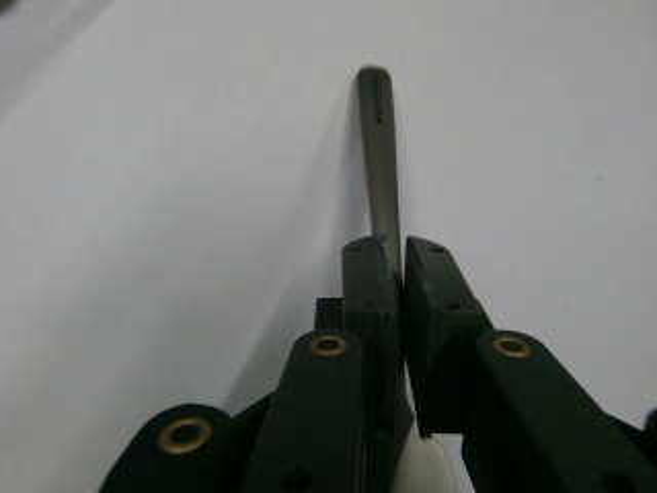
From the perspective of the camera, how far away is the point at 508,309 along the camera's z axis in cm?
13.5

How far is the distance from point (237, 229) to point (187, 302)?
0.091 feet

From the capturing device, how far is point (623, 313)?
13.5 centimetres

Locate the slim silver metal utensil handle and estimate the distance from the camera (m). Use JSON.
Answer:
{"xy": [378, 155], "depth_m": 0.154}

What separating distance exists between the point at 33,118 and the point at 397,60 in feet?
0.45

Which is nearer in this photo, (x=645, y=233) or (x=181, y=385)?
(x=181, y=385)

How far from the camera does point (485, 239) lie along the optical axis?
5.73 inches

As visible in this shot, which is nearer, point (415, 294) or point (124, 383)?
point (415, 294)

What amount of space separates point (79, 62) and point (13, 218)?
0.223ft

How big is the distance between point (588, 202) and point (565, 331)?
0.169 feet

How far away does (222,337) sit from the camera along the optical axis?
0.13 m

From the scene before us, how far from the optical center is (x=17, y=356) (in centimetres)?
12.5

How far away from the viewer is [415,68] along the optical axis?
0.18 metres

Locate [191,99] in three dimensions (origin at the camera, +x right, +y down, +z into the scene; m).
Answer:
(-0.050, -0.054, 0.167)

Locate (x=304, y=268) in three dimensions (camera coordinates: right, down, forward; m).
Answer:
(-0.007, 0.007, 0.139)

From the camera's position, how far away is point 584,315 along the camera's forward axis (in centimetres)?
13.4

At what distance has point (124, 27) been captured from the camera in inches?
7.18

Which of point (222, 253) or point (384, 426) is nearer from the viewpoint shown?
point (384, 426)
